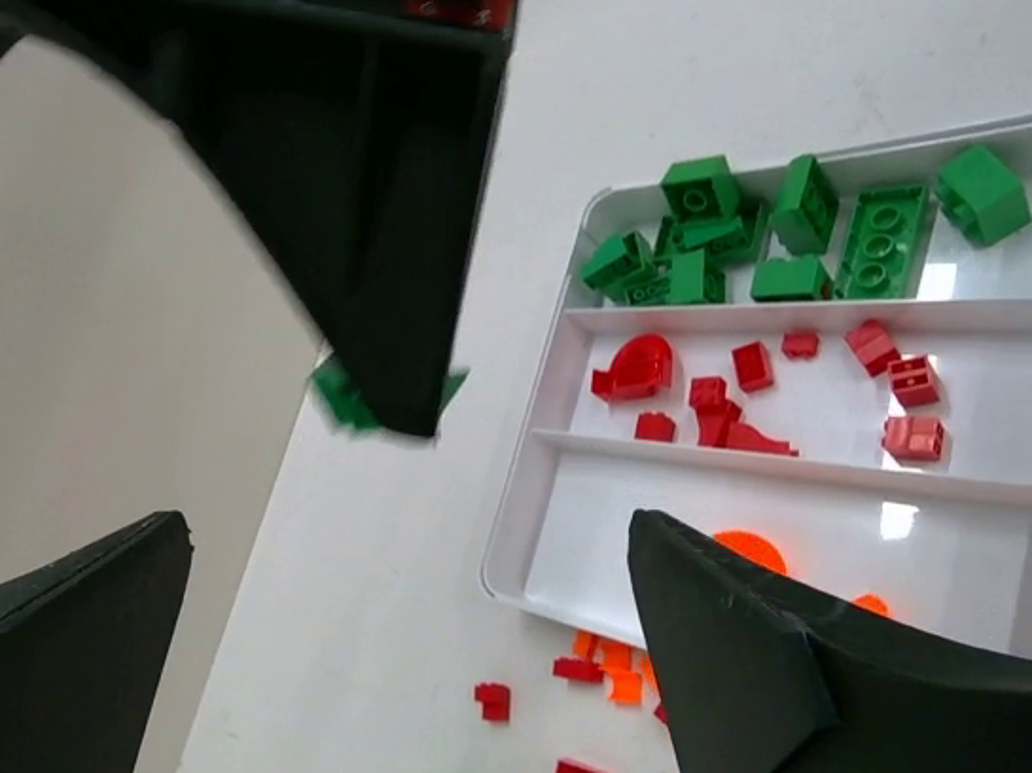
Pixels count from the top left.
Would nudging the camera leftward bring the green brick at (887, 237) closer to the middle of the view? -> no
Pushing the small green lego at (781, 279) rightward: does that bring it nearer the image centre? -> no
